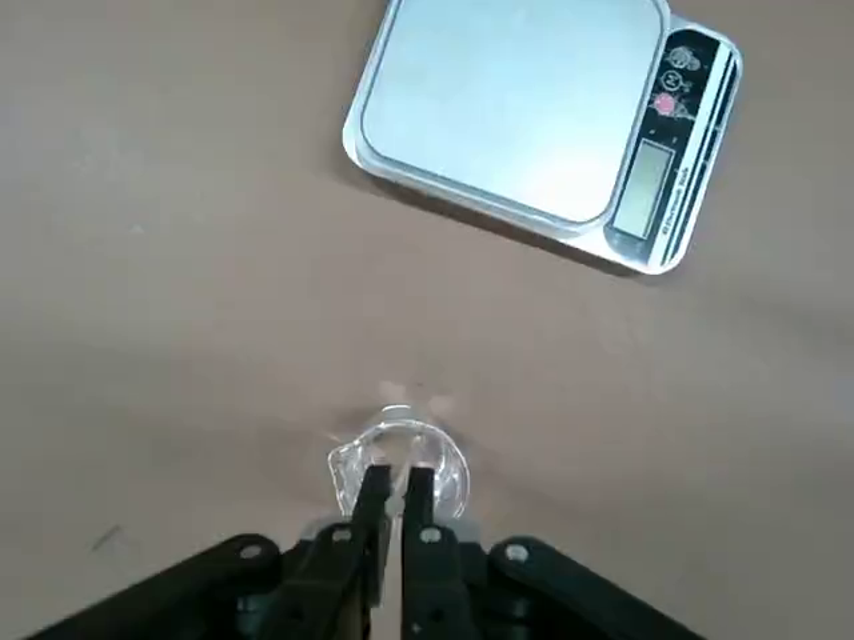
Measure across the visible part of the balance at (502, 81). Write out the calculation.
Real size: about 19.9 cm
Edge pixels: (377, 36), (714, 159)
Size in the image = sqrt((714 - 377)^2 + (159 - 36)^2) = 359 px
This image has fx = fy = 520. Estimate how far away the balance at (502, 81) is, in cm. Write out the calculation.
Depth = focal length * real size / size in the image = 520 * 19.9 / 359 = 28.8 cm
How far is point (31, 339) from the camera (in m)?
0.284
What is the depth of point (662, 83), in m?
0.291
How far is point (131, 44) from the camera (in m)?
0.290
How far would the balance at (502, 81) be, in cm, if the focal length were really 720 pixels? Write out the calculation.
Depth = focal length * real size / size in the image = 720 * 19.9 / 359 = 39.9 cm
